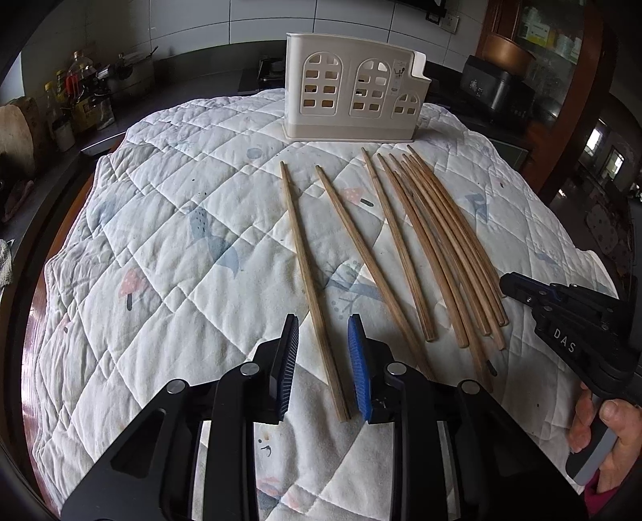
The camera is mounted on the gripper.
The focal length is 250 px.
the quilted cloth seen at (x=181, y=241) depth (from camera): 7.1 in.
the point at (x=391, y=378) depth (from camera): 2.8 in.
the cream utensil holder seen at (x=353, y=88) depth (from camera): 9.4 in.
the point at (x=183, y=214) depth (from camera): 7.8 in.
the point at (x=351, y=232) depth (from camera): 7.7 in.
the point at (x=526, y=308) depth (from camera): 6.8 in.
